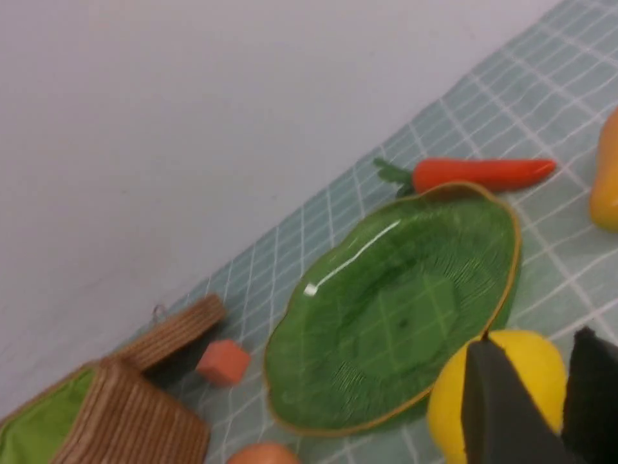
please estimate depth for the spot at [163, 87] 74.6 centimeters
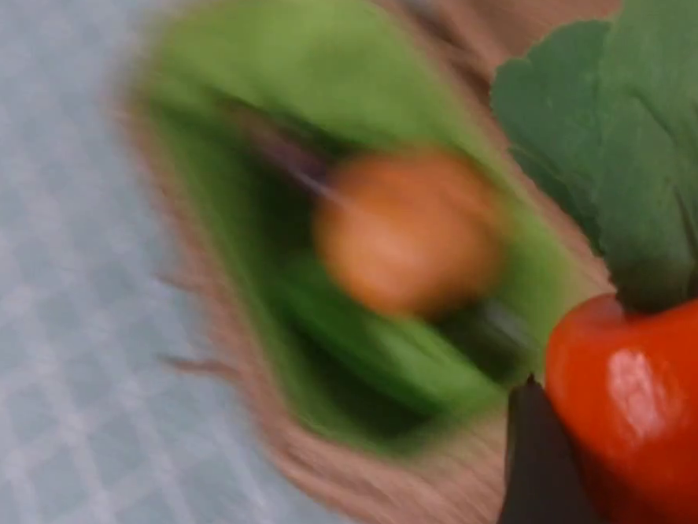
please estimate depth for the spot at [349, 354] 35.1 centimeters
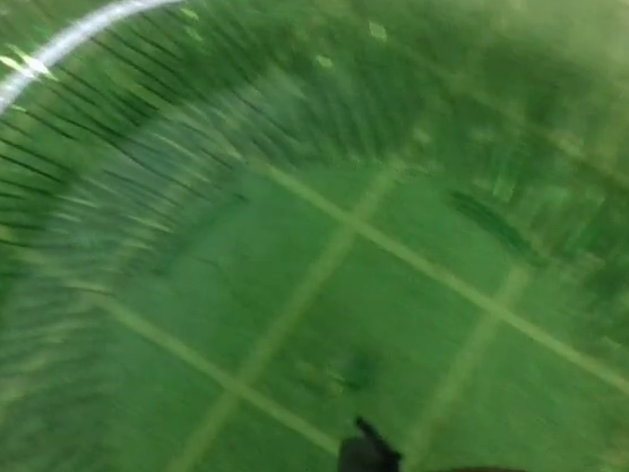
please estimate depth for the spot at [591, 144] 22.1 centimeters
